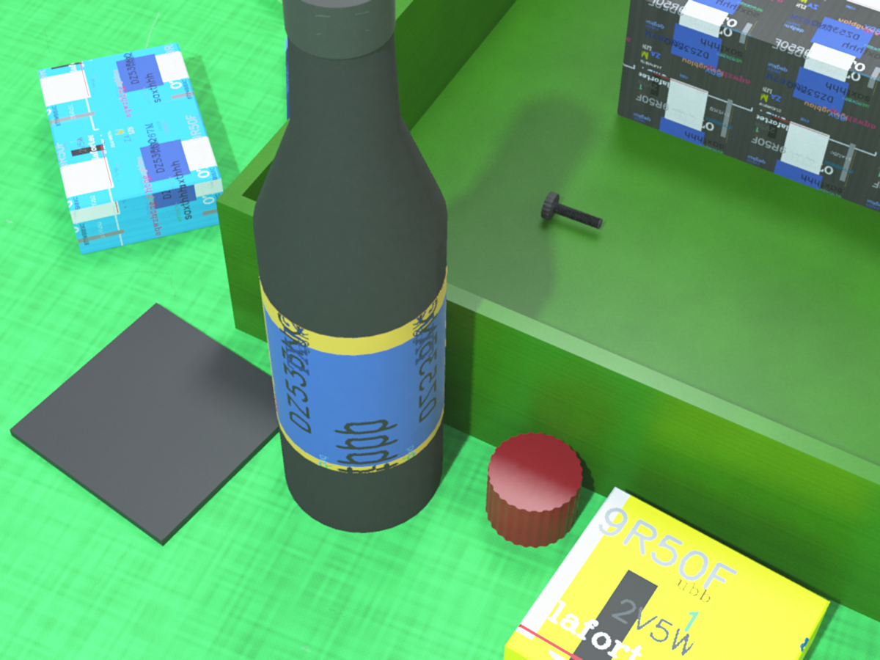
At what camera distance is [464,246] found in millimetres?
638

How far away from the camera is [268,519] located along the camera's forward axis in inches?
21.92

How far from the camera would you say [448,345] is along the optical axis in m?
0.546

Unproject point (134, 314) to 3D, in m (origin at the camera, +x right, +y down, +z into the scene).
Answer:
(-0.125, -0.006, 0.617)

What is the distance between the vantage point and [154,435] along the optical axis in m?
0.575

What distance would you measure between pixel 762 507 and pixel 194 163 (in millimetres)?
275

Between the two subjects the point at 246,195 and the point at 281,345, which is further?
the point at 246,195

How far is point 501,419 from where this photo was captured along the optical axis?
562 mm

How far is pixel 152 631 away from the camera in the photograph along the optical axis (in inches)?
20.78

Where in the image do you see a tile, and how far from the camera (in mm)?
(155, 422), 579 mm

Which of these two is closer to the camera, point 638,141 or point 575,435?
point 575,435

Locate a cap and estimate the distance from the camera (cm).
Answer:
(533, 490), 53.7 cm

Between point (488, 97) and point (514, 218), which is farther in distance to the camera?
point (488, 97)

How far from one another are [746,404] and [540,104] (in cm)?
18.5

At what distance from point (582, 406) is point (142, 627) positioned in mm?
173

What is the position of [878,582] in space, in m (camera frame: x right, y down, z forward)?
(0.150, 0.087, 0.517)

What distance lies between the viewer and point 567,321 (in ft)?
2.012

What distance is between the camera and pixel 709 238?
64.3 centimetres

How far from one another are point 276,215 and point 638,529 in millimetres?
174
